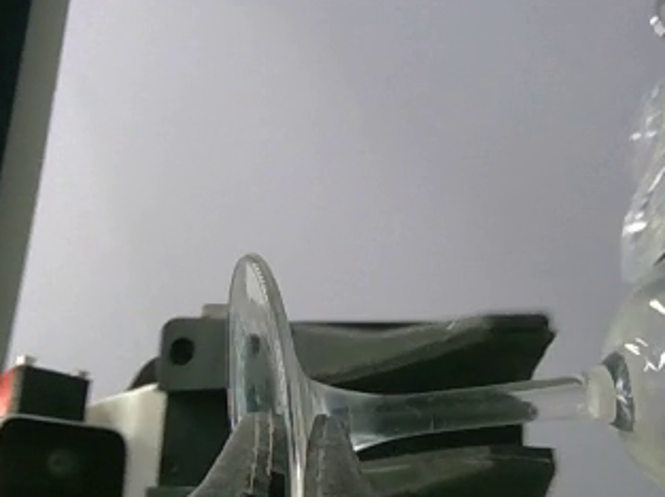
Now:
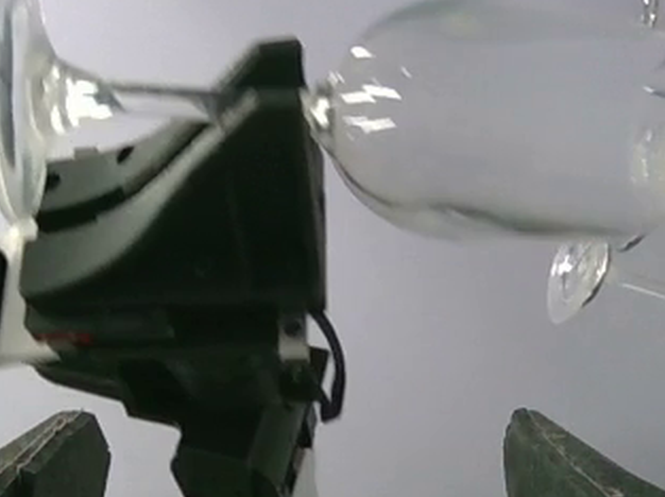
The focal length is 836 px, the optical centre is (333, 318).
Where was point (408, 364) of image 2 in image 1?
hidden
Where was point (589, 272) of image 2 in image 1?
[663, 228]
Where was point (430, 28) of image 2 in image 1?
moved
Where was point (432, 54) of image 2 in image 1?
moved
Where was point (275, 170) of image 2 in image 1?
moved
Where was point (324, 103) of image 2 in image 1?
moved
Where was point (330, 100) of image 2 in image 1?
moved
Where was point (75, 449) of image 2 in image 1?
on the gripper
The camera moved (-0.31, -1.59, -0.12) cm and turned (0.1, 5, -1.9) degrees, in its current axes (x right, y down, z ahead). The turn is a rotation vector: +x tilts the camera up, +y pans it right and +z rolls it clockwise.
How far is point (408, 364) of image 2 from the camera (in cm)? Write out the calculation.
Same point in image 1: hidden, so can't triangulate
Depth by eye ≈ 87.8 cm
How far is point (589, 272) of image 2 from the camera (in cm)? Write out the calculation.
Same point in image 1: (663, 228)
Lens distortion: small
With the camera's turn undone = (663, 228) rotated by (-0.1, -5, 1.9) degrees = (584, 242)
Shift in y = 242 − 272 = -30 px
Pixels from centre = 242 − 318 = -76 px
Depth = (focal length × move down − pixels from centre × move ahead) ÷ shift = (836 × (-1.59) − (-76) × (-0.12)) ÷ (-30) = (-1329.24 − 9.12) ÷ (-30) = -1338.36 ÷ (-30) = 44.6 cm
